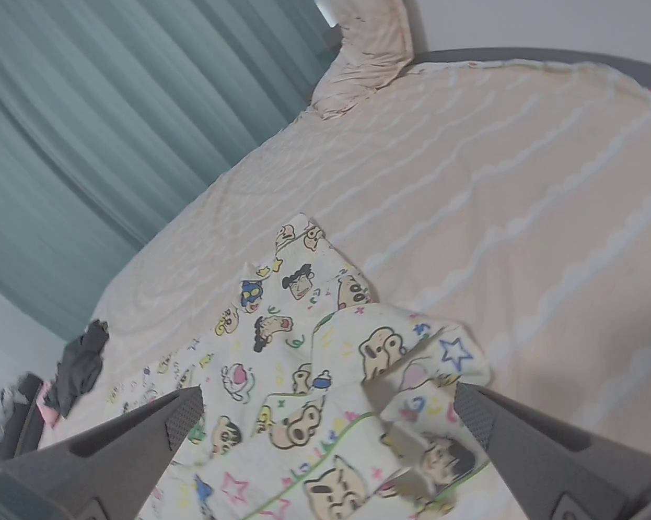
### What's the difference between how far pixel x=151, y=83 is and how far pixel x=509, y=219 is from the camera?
Around 89.6cm deeper.

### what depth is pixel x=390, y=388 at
Close to 18.6cm.

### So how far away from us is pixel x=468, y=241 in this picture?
23.3cm.

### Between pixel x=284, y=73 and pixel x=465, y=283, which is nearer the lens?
Pixel x=465, y=283, I think.

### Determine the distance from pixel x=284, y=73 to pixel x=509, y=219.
Straight line: 152.6cm.

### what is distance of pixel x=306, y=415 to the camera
About 17.1cm.

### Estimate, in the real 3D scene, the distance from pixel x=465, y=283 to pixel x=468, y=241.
Around 4.6cm.

